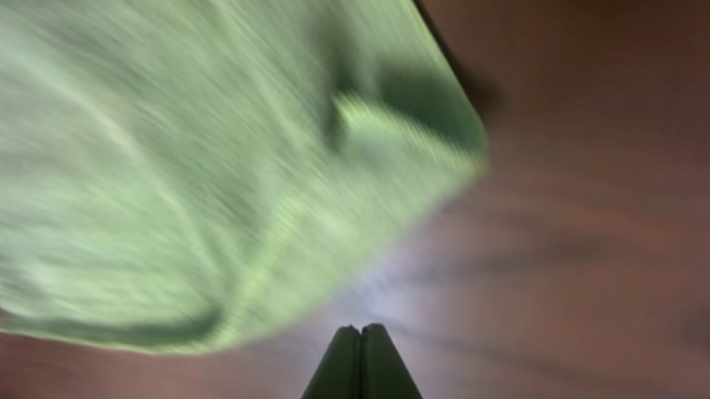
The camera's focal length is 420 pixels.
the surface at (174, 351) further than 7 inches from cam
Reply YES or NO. YES
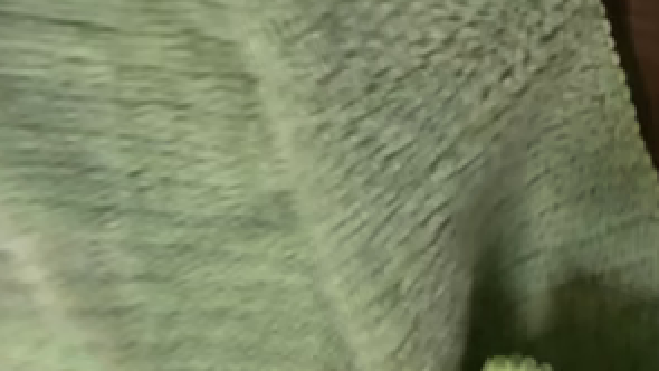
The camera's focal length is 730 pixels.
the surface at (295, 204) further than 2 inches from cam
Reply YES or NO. YES
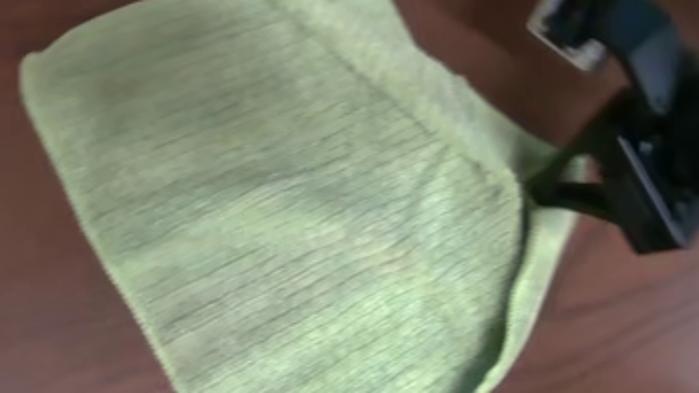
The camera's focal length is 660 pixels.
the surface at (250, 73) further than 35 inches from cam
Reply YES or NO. NO
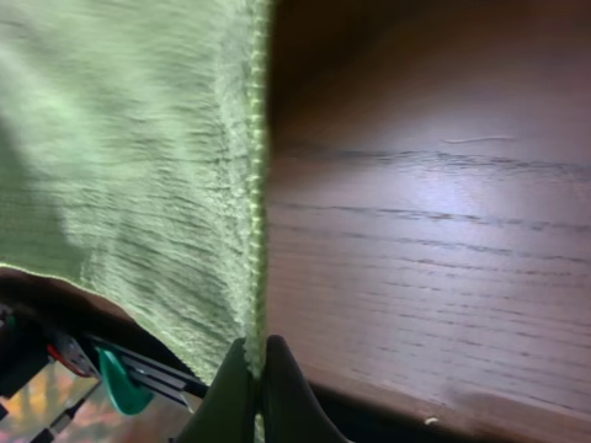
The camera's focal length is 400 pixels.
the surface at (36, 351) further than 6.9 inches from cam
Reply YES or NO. YES
